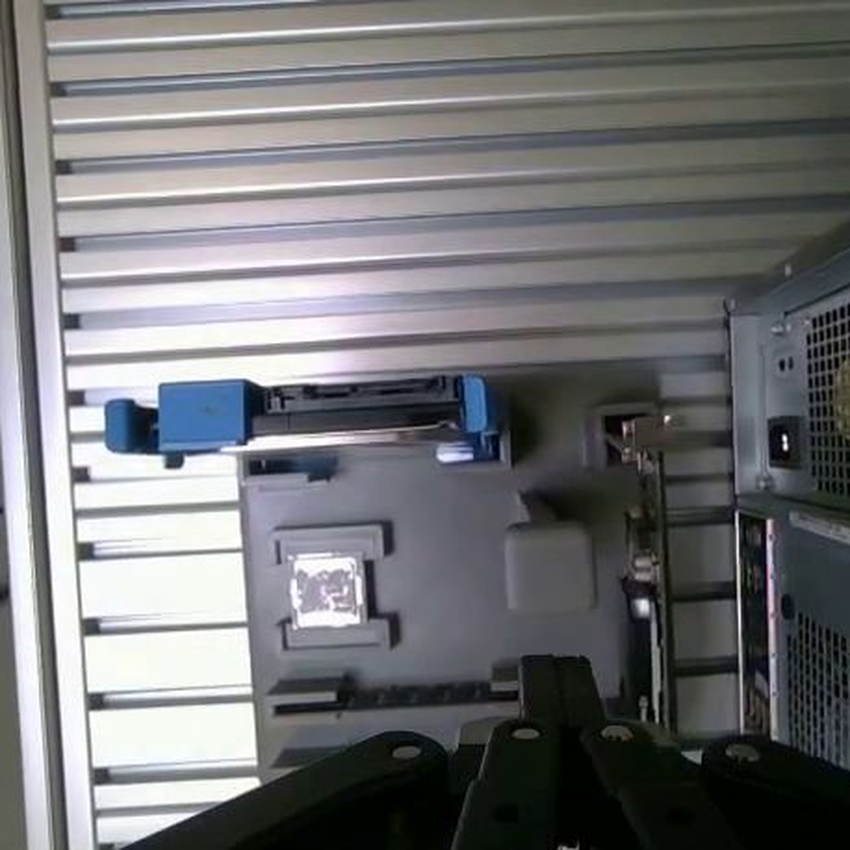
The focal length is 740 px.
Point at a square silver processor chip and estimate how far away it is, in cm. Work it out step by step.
Location: (327, 585)
Endpoints: (290, 591), (364, 591)
Size in the image = 364 - 290 = 74 px
Physical size ≈ 3.7 cm
Depth = focal length * physical size / size in the image = 740 * 3.7 / 74 = 37.0 cm
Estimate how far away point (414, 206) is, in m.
0.38
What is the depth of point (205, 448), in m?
0.22
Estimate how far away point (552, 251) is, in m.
0.38
